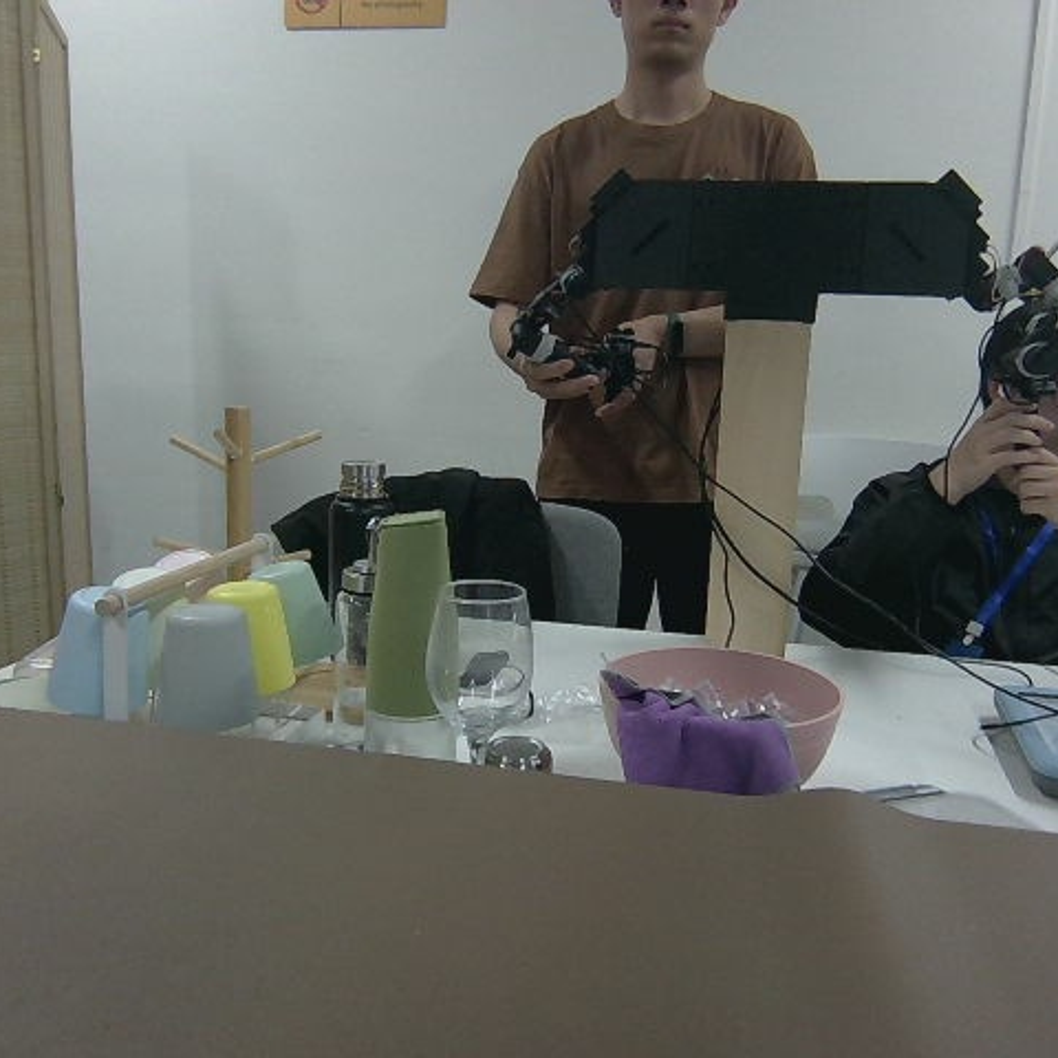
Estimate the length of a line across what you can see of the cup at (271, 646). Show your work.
True span: about 9.6 cm
Endpoints: (235, 583), (293, 684)
Apparent span = sqrt((293 - 235)^2 + (684 - 583)^2) = 116 px
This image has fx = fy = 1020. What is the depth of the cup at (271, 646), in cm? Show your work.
Depth = focal length * true span / apparent span = 1020 * 9.6 / 116 = 84.4 cm
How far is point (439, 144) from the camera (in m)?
2.466
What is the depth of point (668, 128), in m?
1.516
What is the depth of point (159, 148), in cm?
256.5
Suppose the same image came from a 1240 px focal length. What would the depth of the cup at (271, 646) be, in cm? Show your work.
Depth = focal length * true span / apparent span = 1240 * 9.6 / 116 = 102.6 cm
